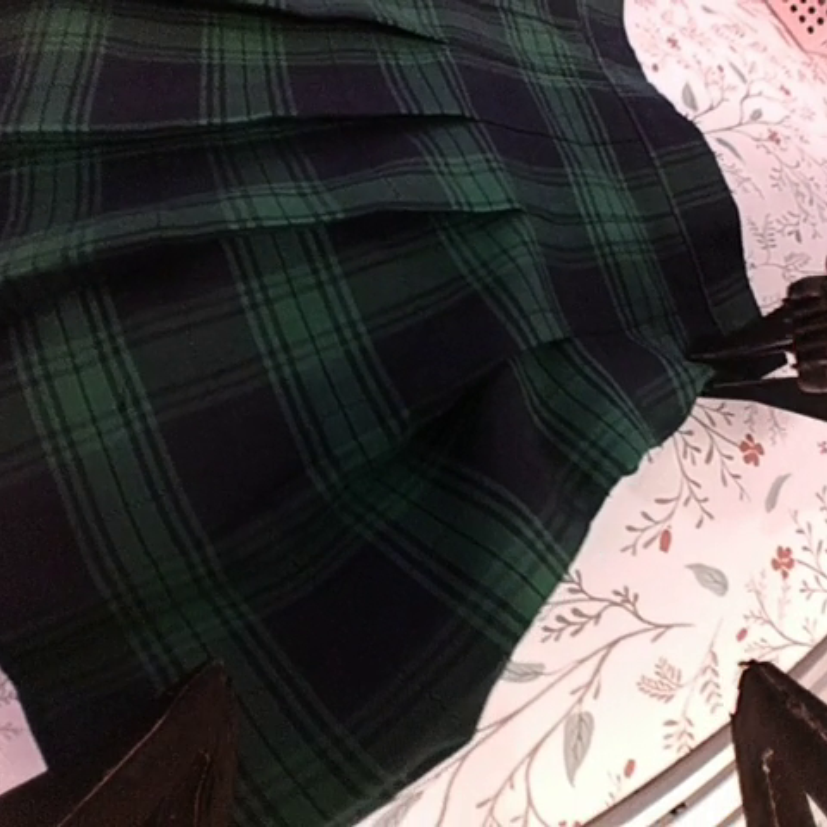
Along the tool axis, the white leaf-printed cover @ (748, 534) sits beyond the tool tip by 15.5 centimeters.
The lateral offset of the white leaf-printed cover @ (748, 534) from the gripper fingertips is 13.3 centimeters to the right.
